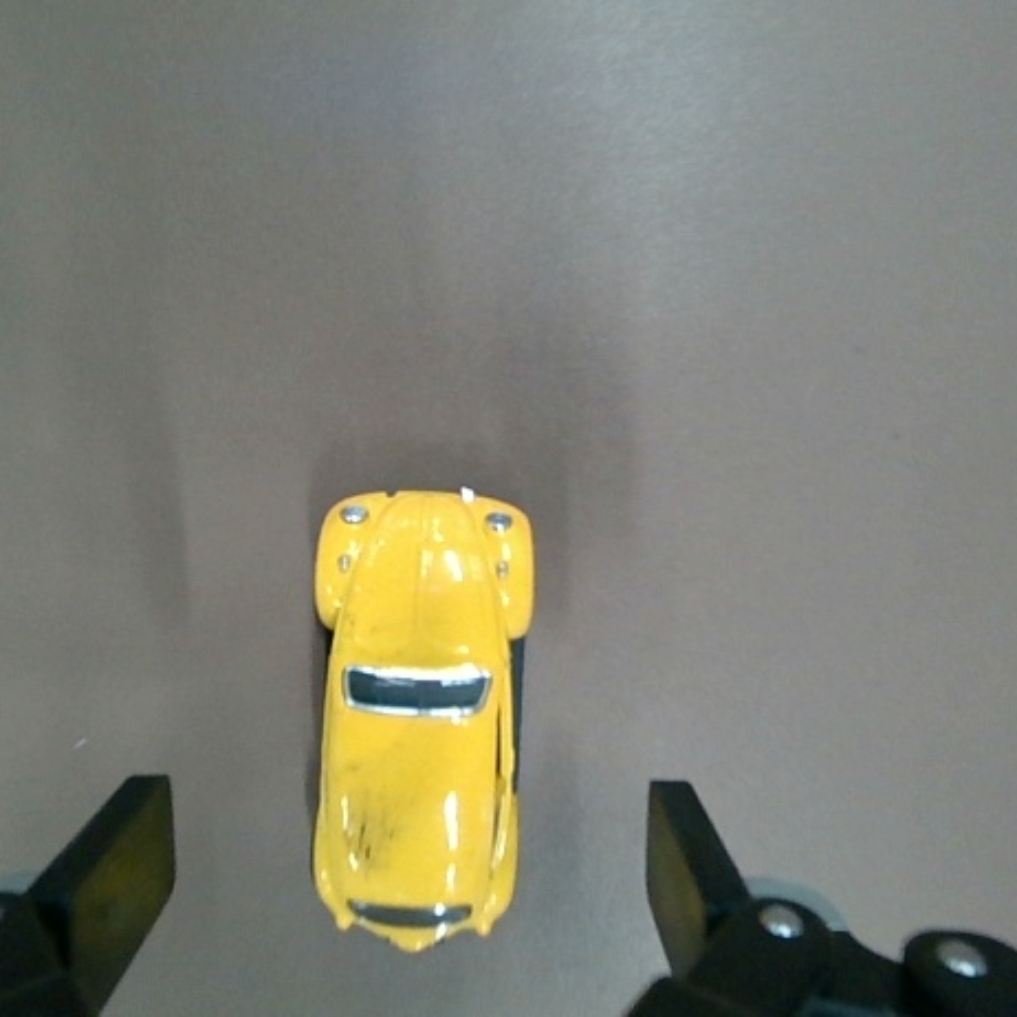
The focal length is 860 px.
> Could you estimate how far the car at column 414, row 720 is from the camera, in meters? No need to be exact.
0.17 m
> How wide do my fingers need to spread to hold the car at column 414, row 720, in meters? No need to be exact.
0.04 m
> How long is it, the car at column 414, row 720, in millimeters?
95 mm
